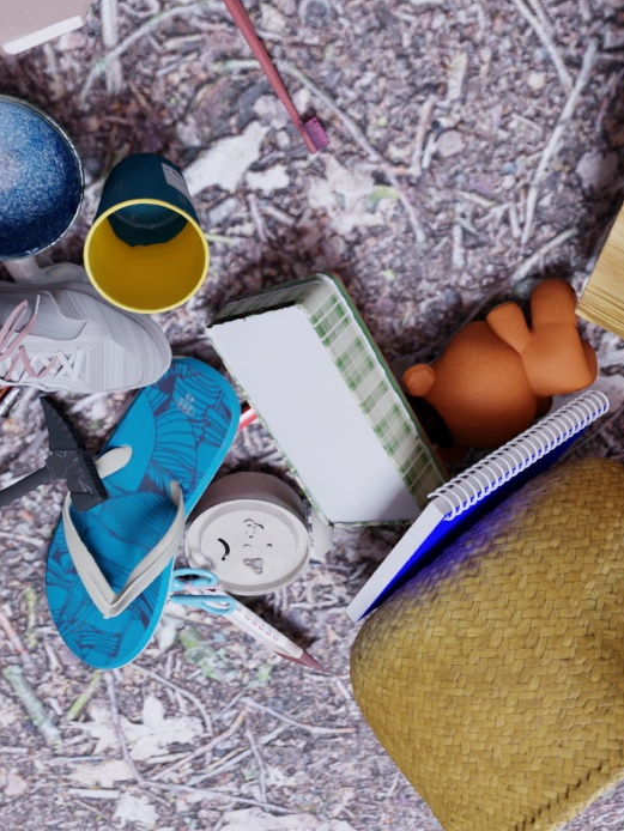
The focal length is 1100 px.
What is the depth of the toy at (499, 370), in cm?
86.6
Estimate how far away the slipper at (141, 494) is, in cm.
87.8
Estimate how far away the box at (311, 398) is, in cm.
83.5
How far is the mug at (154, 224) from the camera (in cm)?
74.0
